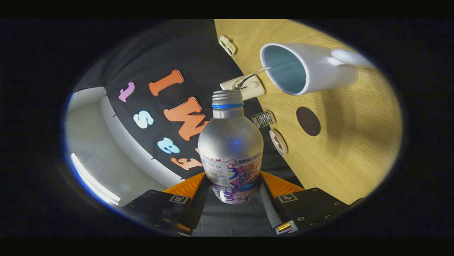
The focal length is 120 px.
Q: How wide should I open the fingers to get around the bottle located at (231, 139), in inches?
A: 2.4
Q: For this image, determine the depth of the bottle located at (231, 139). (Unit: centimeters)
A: 9.4
